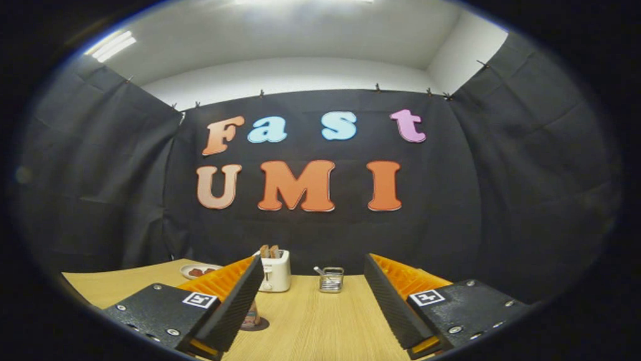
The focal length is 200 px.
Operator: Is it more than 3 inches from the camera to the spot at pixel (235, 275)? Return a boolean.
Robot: true
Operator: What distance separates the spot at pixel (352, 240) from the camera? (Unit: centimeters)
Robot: roughly 87.6 centimeters
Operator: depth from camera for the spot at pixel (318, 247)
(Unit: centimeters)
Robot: roughly 87.3 centimeters
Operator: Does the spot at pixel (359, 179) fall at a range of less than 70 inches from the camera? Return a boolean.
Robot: true
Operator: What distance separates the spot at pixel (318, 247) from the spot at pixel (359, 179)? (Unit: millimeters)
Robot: roughly 407 millimeters
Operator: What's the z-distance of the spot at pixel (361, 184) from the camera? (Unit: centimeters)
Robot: roughly 92.9 centimeters
